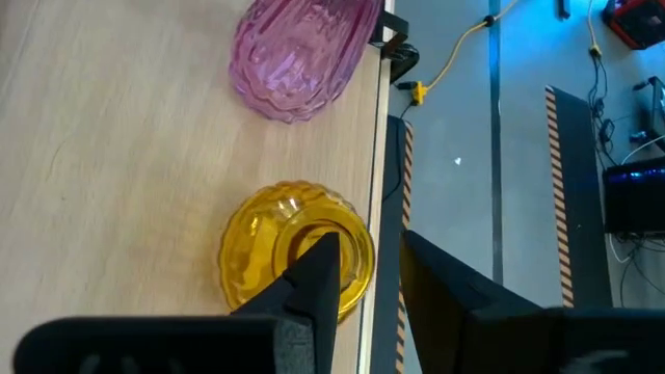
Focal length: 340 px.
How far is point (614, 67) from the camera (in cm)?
270.7
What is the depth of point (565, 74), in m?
2.330
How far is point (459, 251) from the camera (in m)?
1.560
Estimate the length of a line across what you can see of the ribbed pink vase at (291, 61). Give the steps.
True size ≈ 7.4 cm
Opposite edges: (231, 61), (358, 61)
Size in pixels = 358 − 231 = 127 px
